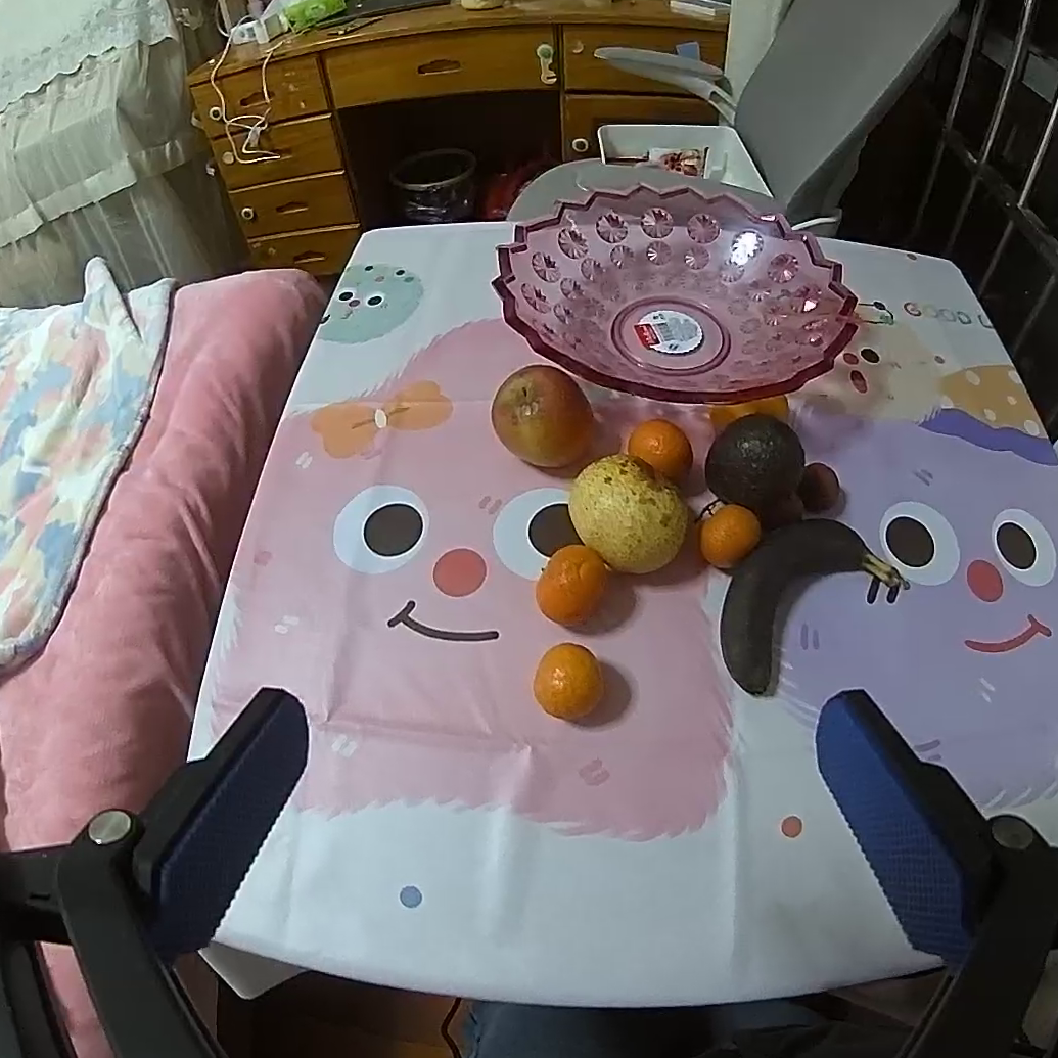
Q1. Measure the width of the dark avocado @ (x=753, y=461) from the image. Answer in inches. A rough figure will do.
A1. Around 2in.

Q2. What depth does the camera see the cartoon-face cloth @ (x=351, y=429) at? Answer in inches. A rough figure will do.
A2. Around 18in.

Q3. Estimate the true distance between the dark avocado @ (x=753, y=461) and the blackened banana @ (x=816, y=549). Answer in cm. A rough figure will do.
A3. Around 7cm.

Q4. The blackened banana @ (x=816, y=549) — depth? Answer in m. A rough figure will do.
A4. Around 0.37m.

